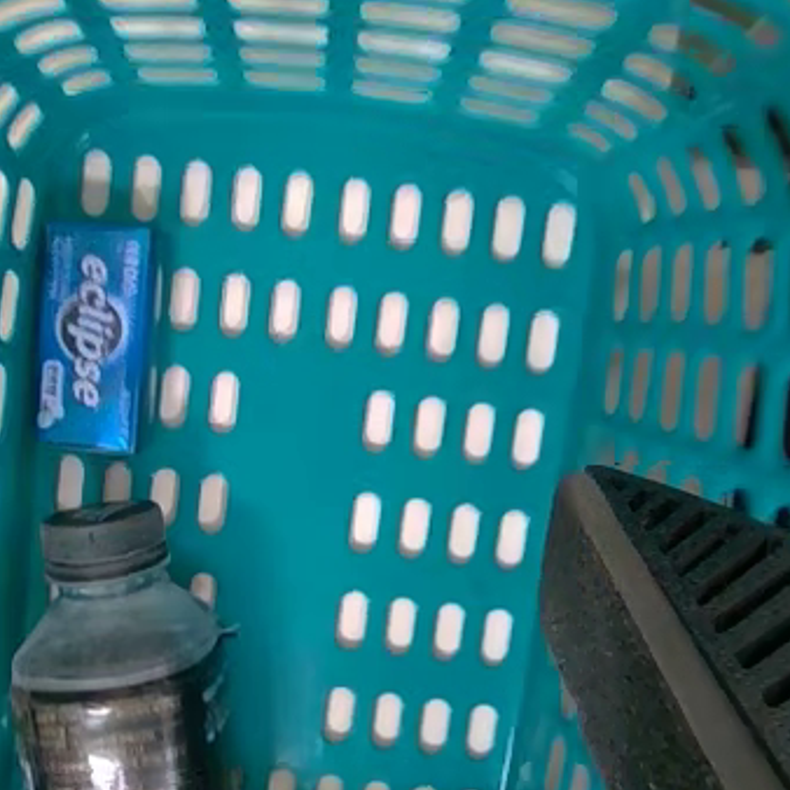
Question: Which is smaller in the real world: the blue box at column 99, row 265 or the black cap at column 94, row 543?
Answer: The black cap.

Question: Left or right: in which direction does the teal basket at column 529, row 176 need to move to be horizontally centred, with the camera kept still?
Answer: Left.

Question: Pretend the robot grabs the bottle at column 120, row 671 and brings it to the teal basket at column 529, row 176. Does the gripper carry it left or right in the frame?
Answer: Right.

Question: Which is it in the photo: is the teal basket at column 529, row 176 to the left or to the right of the black cap at column 94, row 543?
Answer: Right.

Question: Holding the camera still, in which sideways direction must the blue box at column 99, row 265 be moved to be centred in the image?
Answer: Right.

